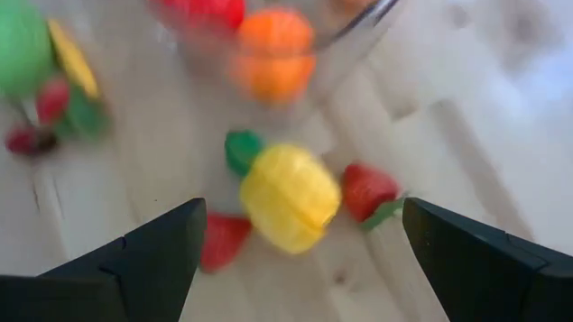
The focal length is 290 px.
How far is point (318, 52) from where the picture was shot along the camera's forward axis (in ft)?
0.67

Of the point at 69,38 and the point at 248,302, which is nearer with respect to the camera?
the point at 248,302

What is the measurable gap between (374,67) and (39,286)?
0.21m

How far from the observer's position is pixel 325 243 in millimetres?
178

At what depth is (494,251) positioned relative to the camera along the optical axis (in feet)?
0.23

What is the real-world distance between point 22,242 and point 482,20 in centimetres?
34.1

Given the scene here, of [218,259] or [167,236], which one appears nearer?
[167,236]

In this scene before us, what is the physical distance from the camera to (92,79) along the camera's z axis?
18.9 cm

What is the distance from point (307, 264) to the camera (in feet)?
0.58

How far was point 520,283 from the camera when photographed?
0.210ft

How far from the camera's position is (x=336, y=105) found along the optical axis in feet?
0.65

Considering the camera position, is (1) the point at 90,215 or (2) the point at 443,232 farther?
(1) the point at 90,215

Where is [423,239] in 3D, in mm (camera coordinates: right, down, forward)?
(46, 26, 98)

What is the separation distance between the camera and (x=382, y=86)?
20.1 cm

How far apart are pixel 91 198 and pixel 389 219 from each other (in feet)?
0.61

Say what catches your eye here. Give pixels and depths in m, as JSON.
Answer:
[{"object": "yellow pepper", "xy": [289, 197], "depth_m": 0.140}]

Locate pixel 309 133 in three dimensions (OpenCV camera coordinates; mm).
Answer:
(15, -18, 193)

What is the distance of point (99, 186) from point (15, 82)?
73 millimetres
